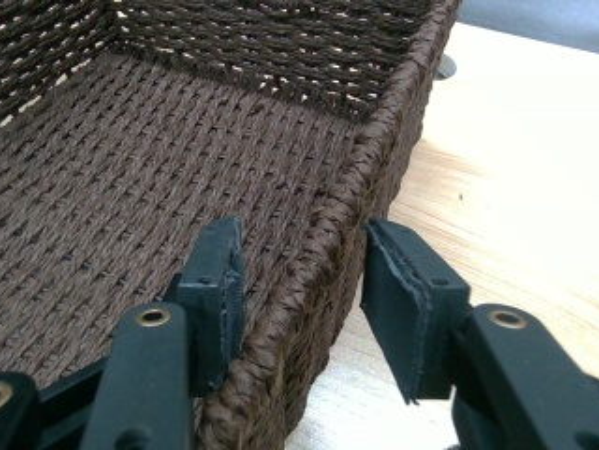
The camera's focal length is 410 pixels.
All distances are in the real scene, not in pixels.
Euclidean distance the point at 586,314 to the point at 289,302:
21 cm
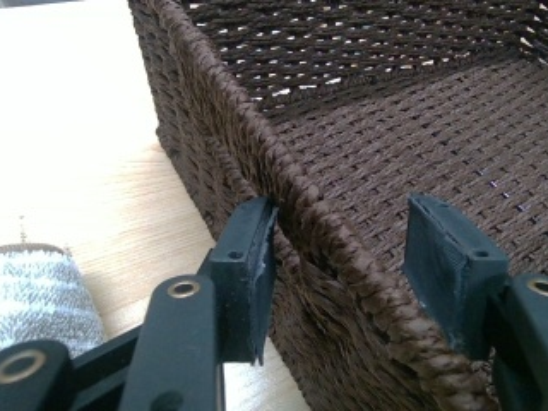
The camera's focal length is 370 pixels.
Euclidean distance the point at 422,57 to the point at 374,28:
7 cm
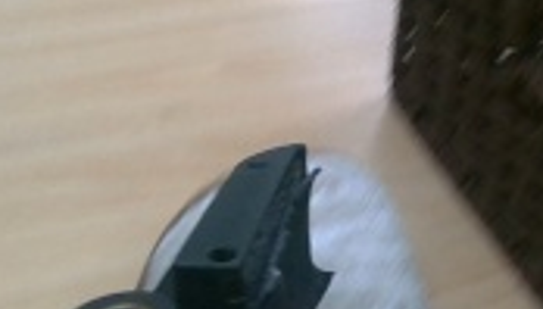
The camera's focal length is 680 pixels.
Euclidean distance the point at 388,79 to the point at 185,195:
12 cm
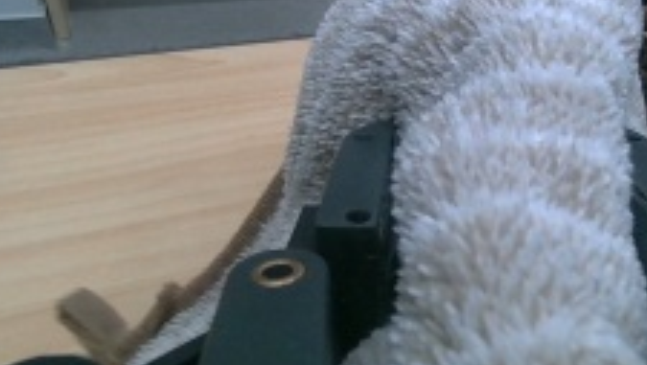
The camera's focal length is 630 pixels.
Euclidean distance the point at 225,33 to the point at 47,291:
132 cm
